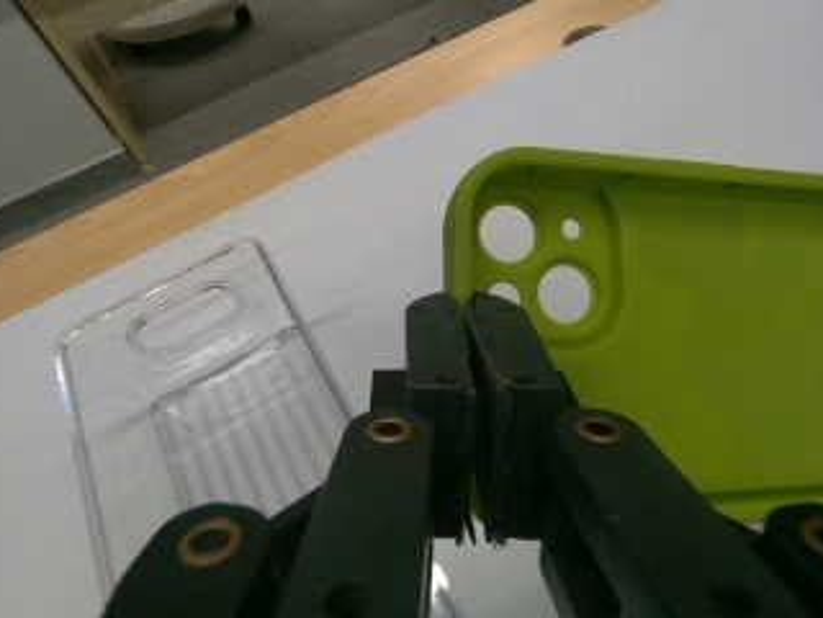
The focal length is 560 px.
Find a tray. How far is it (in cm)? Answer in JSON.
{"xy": [204, 400], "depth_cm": 29.9}
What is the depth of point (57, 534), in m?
0.272
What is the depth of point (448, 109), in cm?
39.8
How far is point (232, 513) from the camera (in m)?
0.060
